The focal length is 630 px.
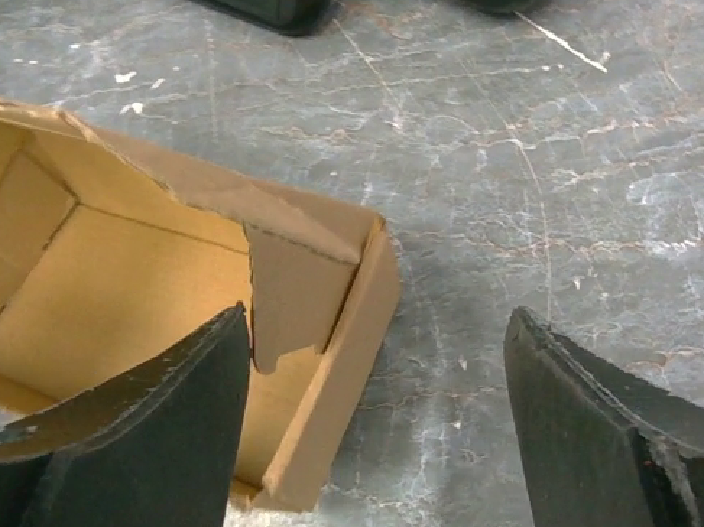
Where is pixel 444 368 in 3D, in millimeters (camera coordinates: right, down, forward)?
(37, 42, 250)

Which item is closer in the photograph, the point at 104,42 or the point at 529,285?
the point at 529,285

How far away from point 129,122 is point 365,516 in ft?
0.765

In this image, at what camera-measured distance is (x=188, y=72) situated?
0.341 m

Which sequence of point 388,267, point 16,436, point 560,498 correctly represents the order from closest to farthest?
point 16,436 → point 560,498 → point 388,267

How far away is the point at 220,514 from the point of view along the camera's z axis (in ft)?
0.405

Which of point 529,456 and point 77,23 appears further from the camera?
point 77,23

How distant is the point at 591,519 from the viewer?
0.087 m

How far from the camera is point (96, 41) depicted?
1.203 ft

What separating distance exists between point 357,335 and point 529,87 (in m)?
0.161

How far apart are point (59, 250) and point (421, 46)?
0.203 meters

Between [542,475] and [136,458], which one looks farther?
[542,475]

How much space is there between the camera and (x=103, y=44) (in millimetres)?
365

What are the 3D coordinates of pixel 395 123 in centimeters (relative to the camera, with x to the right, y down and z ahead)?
(2.1, -6.8, 30.1)

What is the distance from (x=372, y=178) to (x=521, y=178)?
68 millimetres

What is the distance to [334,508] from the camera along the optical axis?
9.36 inches

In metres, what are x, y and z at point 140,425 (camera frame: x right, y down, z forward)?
(-0.028, 0.021, 0.084)

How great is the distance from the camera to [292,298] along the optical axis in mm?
175

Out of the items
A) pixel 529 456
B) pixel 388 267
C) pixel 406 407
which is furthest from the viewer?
pixel 406 407

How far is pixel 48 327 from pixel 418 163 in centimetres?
18.2

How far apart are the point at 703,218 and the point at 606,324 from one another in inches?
2.47

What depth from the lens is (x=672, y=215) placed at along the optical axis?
255 millimetres

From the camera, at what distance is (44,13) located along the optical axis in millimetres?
386
